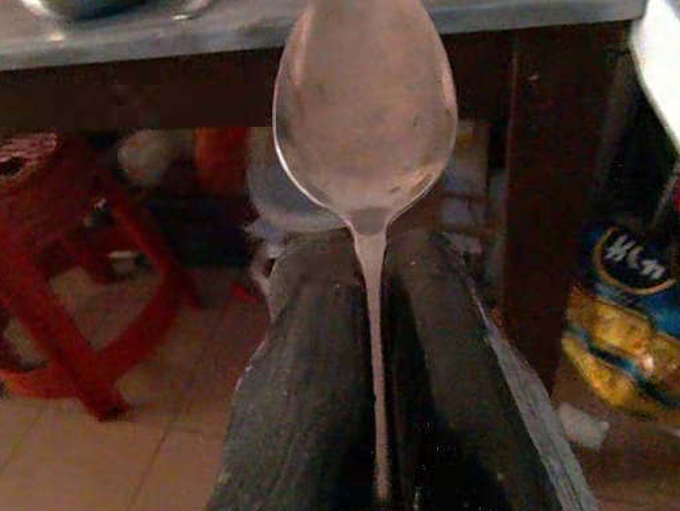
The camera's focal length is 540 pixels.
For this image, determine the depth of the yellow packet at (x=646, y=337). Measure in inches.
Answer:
about 27.0 inches
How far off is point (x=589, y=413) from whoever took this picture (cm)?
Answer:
about 81.3 centimetres
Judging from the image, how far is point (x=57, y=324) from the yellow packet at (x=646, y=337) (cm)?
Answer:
about 81.2 centimetres
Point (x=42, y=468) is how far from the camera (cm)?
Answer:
about 88.3 centimetres
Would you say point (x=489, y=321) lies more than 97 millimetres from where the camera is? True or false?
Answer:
false
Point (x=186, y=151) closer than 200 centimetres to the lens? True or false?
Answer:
true
